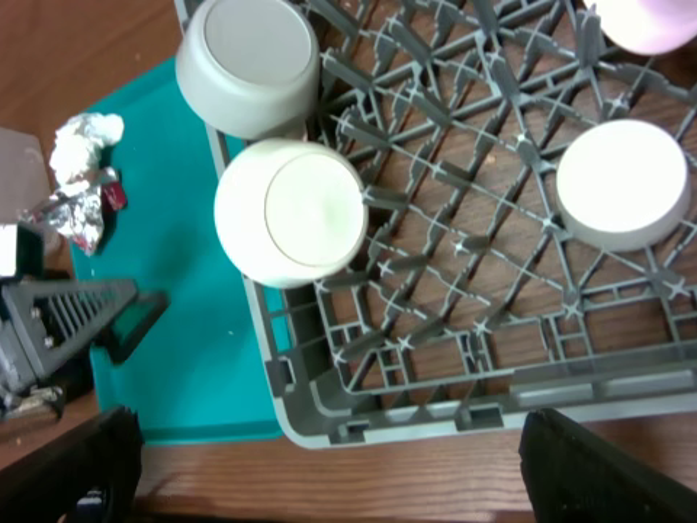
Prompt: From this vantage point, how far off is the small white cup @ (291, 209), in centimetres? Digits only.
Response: 32.8

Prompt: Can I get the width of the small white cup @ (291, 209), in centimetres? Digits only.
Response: 11.0

